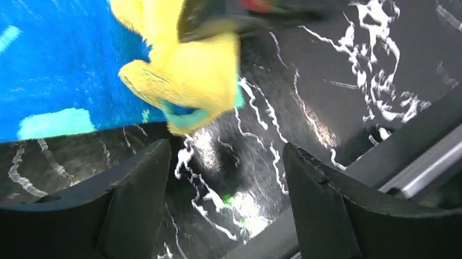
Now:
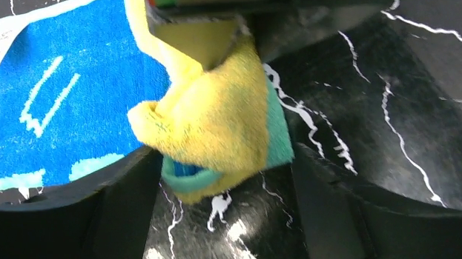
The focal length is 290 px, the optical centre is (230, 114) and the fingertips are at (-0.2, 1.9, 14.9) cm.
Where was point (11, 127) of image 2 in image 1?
out of view
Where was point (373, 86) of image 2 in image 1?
[288, 70]
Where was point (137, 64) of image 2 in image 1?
[93, 25]
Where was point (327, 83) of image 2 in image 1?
[261, 66]
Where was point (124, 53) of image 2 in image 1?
[77, 13]
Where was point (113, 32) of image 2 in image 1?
out of view
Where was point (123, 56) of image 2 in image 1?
[75, 15]
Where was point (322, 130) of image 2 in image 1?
[258, 98]
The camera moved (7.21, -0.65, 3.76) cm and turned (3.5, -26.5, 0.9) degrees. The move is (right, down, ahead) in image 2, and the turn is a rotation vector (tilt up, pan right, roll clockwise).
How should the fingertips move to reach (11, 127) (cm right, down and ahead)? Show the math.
Same point in image 1: out of view, so can't triangulate
Depth by eye ≈ 20.9 cm
Right of the camera ≈ -16.0 cm
Down from the camera ≈ 1.0 cm
From the fingertips = (right, down, depth) − fingertips = (-16.0, 1.0, 20.9) − (-0.2, 1.9, 14.9) = (-15.8, -0.9, 6.0) cm
Would closing now pinch that exact spot? no
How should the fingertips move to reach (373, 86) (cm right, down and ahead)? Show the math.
Same point in image 1: (288, 70)
Lens distortion: small
Corrected for the turn = (288, 70) rotated by (-3.5, 26.5, -0.9) degrees = (453, 78)
Disparity in x = 453 − 373 = 80 px
Pixels from centre = 453 − 230 = 223 px
Depth = (focal length × move right − pixels from centre × move ahead) / disparity = (290 × 7.21 − 223 × 3.76) / 80 = (2090.9 − 838.48) / 80 = 1252.42 / 80 = 15.7 cm
Right of the camera = (x − centre x) × depth / focal length = (373 − 230) × 15.7 / 290 = 7.7 cm
Down from the camera = (y − centre y) × depth / focal length = (86 − 114) × 15.7 / 290 = -1.5 cm
From the fingertips = (right, down, depth) − fingertips = (7.7, -1.5, 15.7) − (-0.2, 1.9, 14.9) = (7.9, -3.4, 0.8) cm
Would closing now pinch that exact spot? no
